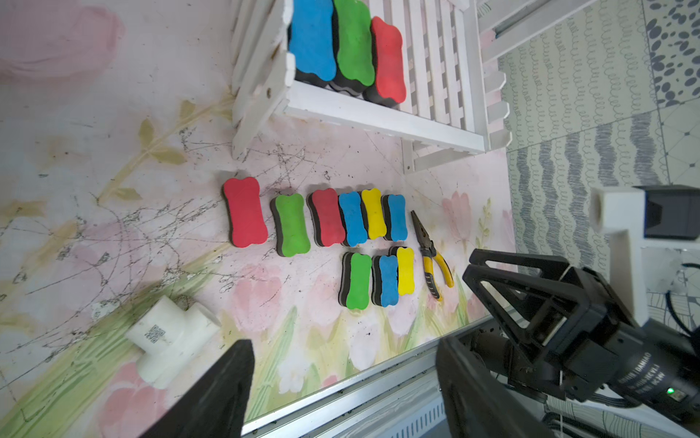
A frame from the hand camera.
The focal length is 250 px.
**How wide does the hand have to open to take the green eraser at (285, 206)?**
Just about 3.5 centimetres.

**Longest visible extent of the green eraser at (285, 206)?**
It's about 6.7 centimetres long.

